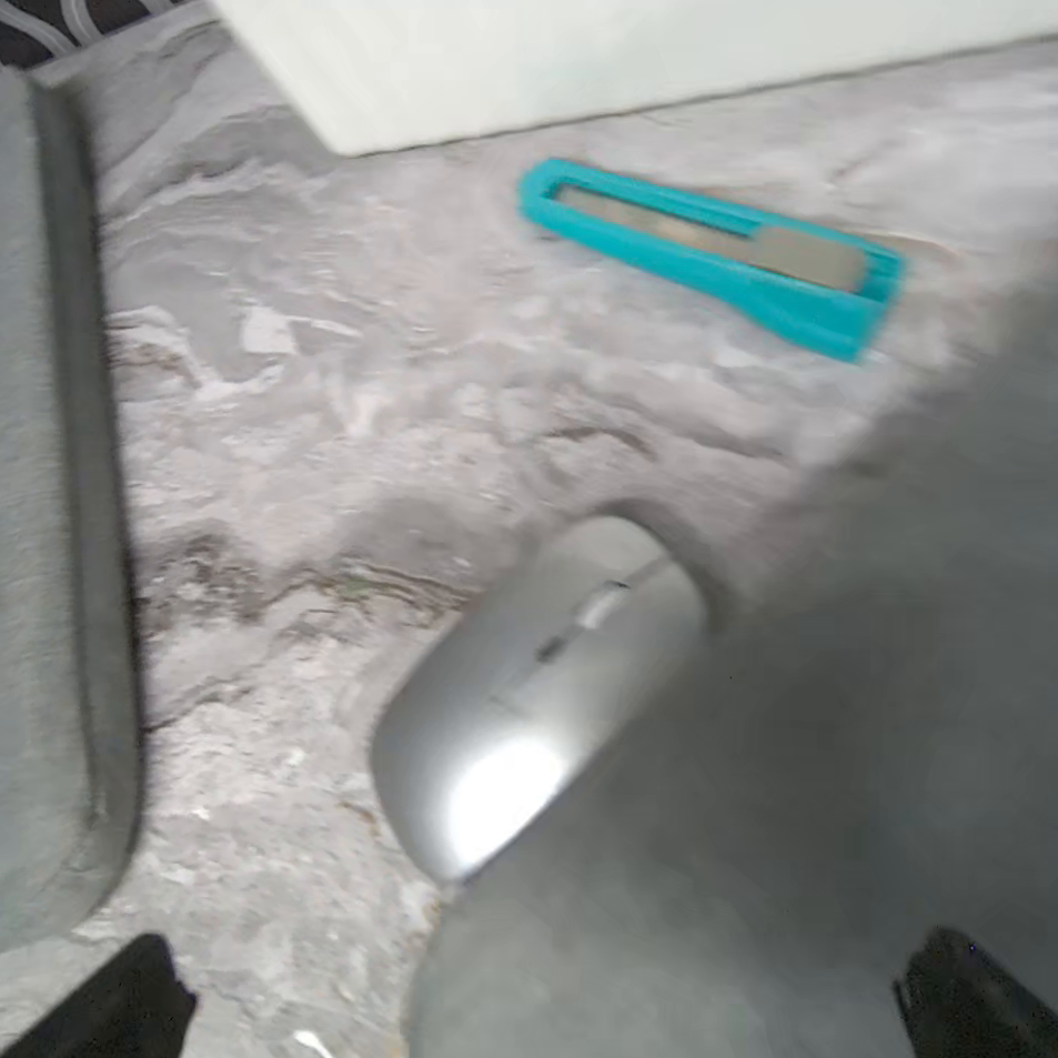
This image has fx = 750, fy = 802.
Query: If the robot clears objects from left to right in the image, which does it pick first, the teal cutter or the silver mouse? Answer in JSON.
Result: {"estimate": "the silver mouse"}
Query: Which side of the silver mouse needs a block so the teal cutter can't slide sideways into it, left or right, from the camera's view? Answer in JSON.
Result: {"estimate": "right"}
Query: Which of the teal cutter or the silver mouse would a wiper moving downward from the image's top border reach sooner? Answer in JSON.
Result: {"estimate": "the teal cutter"}
